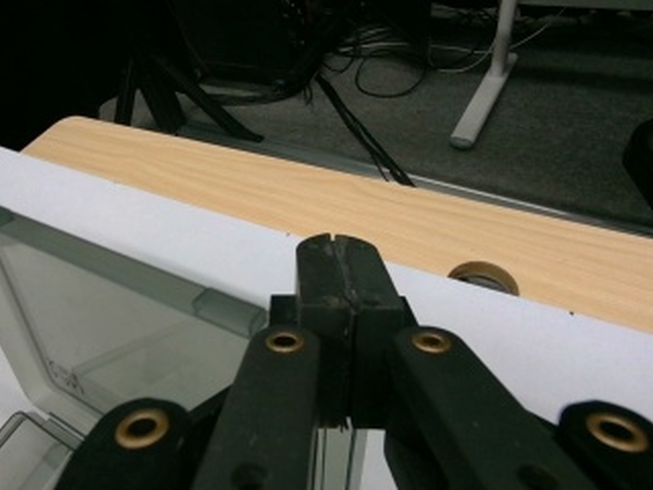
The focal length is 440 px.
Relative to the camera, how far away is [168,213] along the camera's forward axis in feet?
1.261

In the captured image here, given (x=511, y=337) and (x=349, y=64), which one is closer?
(x=511, y=337)

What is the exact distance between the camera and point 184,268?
1.124 feet

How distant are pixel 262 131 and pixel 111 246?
4.038 feet

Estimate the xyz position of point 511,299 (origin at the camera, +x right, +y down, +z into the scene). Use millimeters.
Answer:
(116, 34, 289)

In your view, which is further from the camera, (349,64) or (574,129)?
(349,64)

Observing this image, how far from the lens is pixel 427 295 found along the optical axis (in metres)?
0.300

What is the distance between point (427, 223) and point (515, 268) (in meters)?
0.075

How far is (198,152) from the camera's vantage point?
470mm

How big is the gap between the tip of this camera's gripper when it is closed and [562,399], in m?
0.201

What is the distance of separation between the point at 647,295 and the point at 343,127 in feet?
4.123

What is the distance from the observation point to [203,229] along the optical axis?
36.7 cm

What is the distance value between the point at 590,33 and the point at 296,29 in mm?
1036

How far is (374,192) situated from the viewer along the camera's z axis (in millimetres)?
399

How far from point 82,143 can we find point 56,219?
15.3 centimetres

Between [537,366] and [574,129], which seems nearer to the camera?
[537,366]

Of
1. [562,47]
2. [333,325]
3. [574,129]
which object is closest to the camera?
[333,325]

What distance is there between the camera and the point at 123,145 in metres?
0.497

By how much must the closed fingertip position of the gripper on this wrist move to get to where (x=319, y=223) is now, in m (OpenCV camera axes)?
(-0.008, -0.027, 0.272)

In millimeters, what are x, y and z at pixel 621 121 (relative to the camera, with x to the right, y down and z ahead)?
(840, -354, 1326)

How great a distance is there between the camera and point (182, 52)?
140.9 cm

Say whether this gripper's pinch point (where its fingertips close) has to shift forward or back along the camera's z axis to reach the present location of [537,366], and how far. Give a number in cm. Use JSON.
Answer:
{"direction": "forward", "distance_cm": 14.9}

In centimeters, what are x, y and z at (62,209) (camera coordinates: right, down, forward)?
(-25.4, -3.4, 40.6)

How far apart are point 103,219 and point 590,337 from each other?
385mm

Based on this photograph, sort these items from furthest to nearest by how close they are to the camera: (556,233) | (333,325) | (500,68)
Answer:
(500,68) > (556,233) > (333,325)

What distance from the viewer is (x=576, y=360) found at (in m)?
0.261

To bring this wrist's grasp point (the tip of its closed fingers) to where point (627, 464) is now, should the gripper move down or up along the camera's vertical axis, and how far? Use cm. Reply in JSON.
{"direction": "down", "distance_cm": 1.7}
